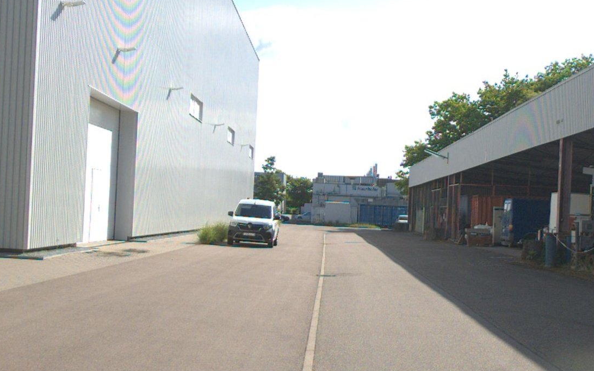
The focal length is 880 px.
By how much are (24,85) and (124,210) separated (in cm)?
1130

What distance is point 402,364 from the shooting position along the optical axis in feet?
29.0

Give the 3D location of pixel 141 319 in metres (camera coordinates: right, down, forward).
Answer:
(-2.00, 1.65, 11.47)

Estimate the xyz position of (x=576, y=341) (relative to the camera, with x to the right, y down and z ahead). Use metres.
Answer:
(3.43, 1.83, 10.54)

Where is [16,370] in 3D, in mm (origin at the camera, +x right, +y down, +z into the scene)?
(-2412, 1527, 7732)

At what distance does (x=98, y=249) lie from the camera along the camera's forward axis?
994 inches

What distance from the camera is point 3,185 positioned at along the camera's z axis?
20888mm

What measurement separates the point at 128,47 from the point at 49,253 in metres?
9.66

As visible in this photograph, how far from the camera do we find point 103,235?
30.2 m

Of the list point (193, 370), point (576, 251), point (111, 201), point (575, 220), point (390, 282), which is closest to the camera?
point (193, 370)

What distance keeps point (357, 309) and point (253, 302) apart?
176 cm

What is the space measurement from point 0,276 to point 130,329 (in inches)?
253

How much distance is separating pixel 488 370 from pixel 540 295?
876 cm

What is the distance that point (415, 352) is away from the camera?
9694 mm

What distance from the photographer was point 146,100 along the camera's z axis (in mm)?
32941

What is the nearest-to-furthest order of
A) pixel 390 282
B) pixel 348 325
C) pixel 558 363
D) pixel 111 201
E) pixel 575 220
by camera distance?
1. pixel 558 363
2. pixel 348 325
3. pixel 390 282
4. pixel 575 220
5. pixel 111 201

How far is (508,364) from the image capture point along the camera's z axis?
8848mm

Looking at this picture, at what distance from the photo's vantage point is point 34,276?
16498 millimetres

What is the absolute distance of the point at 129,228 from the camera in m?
31.8

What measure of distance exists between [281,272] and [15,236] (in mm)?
6443

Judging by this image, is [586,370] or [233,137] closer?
[586,370]

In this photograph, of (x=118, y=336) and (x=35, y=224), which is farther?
(x=35, y=224)
